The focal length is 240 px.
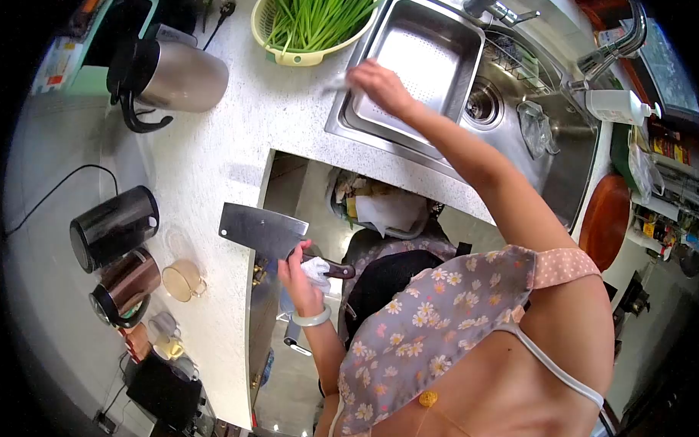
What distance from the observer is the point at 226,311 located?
0.565 meters

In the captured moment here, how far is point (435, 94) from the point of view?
498 mm

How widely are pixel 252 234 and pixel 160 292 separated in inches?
20.41

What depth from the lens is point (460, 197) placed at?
46.8cm

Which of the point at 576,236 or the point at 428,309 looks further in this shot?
the point at 576,236

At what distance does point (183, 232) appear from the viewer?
499 mm

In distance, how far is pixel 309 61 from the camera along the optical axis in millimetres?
326

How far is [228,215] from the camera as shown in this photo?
0.405m

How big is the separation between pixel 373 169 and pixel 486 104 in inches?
22.28

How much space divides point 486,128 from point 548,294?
65.8 cm

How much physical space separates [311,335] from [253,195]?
305 mm

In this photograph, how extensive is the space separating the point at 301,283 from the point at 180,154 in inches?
16.66

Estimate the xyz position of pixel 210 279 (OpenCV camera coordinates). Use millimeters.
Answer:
(-377, 159, 535)

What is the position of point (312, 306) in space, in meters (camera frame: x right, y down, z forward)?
(-0.065, 0.153, 0.388)

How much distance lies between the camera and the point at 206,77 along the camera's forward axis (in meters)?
0.376

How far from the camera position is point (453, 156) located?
32.9cm

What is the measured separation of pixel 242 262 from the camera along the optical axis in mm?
516

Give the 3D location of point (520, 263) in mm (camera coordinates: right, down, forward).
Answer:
(147, 37, 160)

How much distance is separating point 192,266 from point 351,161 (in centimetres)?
48.2
